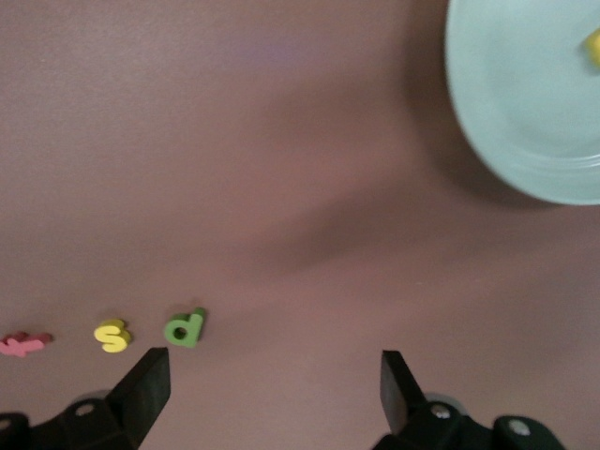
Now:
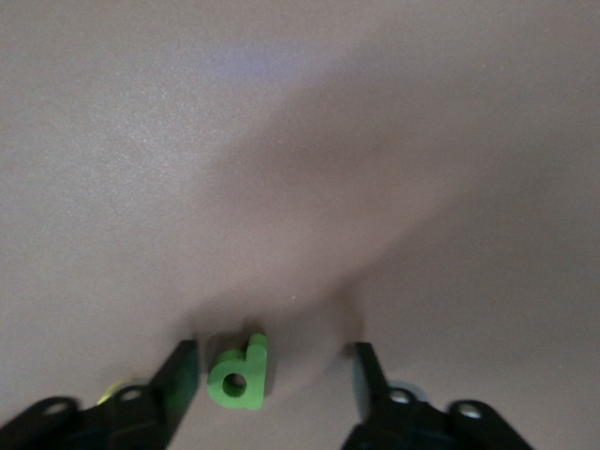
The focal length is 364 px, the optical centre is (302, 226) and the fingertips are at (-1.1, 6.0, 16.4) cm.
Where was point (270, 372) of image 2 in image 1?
[202, 328]
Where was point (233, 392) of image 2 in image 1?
[179, 336]
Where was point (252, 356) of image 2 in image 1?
[193, 320]
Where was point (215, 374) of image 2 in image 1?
[169, 326]
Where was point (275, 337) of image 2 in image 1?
[210, 311]
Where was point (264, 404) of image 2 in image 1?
[197, 345]
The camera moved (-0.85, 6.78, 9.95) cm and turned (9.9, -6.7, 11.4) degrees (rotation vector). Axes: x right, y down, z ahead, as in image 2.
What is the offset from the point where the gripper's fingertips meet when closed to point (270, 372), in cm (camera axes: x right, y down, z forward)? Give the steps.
Same point in image 1: (202, 328)
Lens distortion: small
With the camera's turn undone = (202, 328) rotated by (-9.9, 6.7, -11.4) degrees = (270, 411)
Shift in y = 411 − 372 = 39 px
Pixels from centre = 411 − 226 = 185 px
Depth = (focal length × move down − pixels from centre × move ahead) ÷ shift = (364 × 6.78 − 185 × 9.95) ÷ 39 = (2467.92 − 1840.75) ÷ 39 = 627.17 ÷ 39 = 16.1 cm
Right of the camera = (x − centre x) × depth ÷ focal length = (270 − 302) × 16.1 ÷ 364 = -1.4 cm
Down from the camera = (y − centre y) × depth ÷ focal length = (372 − 226) × 16.1 ÷ 364 = 6.5 cm
From the fingertips = (right, down, depth) − fingertips = (-1.4, 6.5, 16.1) − (-1.1, 6.0, 16.4) = (-0.3, 0.5, -0.3) cm
Is that point where the fingertips would close? yes
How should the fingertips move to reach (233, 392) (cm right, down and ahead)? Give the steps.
Same point in image 1: (179, 336)
Lens distortion: small
With the camera's turn undone = (179, 336) rotated by (-9.9, 6.7, -11.4) degrees = (249, 424)
Shift in y = 424 − 392 = 32 px
Pixels from centre = 424 − 226 = 198 px
Depth = (focal length × move down − pixels from centre × move ahead) ÷ shift = (364 × 6.78 − 198 × 9.95) ÷ 32 = (2467.92 − 1970.1) ÷ 32 = 497.82 ÷ 32 = 15.6 cm
Right of the camera = (x − centre x) × depth ÷ focal length = (233 − 302) × 15.6 ÷ 364 = -3.0 cm
Down from the camera = (y − centre y) × depth ÷ focal length = (392 − 226) × 15.6 ÷ 364 = 7.1 cm
From the fingertips = (right, down, depth) − fingertips = (-3.0, 7.1, 15.6) − (-1.1, 6.0, 16.4) = (-1.9, 1.1, -0.8) cm
Is that point where the fingertips would close? maybe
